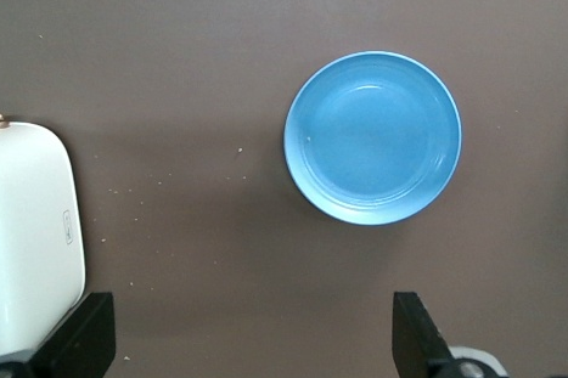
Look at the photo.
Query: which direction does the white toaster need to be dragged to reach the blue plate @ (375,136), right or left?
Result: right
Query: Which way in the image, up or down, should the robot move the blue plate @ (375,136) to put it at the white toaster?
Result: down
